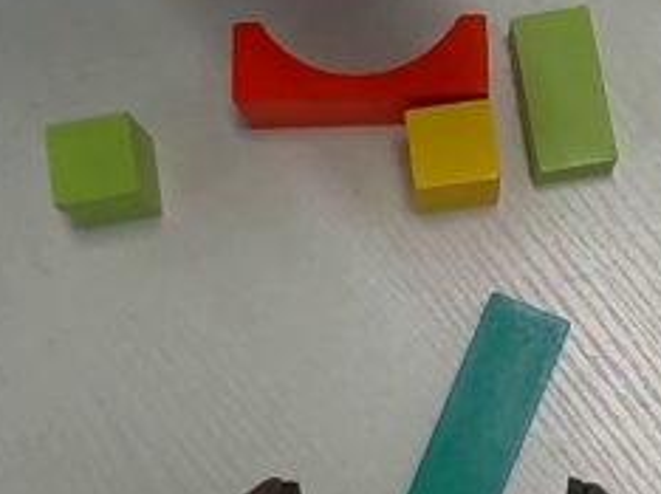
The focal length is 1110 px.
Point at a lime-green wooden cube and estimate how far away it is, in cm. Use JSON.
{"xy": [103, 167], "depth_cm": 32.0}
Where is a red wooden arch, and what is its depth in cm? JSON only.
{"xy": [346, 100], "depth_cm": 32.5}
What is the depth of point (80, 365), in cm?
33.7
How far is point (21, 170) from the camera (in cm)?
34.5
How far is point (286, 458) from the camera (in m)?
0.333
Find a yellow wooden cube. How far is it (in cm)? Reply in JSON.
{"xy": [453, 153], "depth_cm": 31.9}
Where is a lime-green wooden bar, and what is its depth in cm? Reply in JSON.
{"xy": [566, 94], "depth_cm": 33.3}
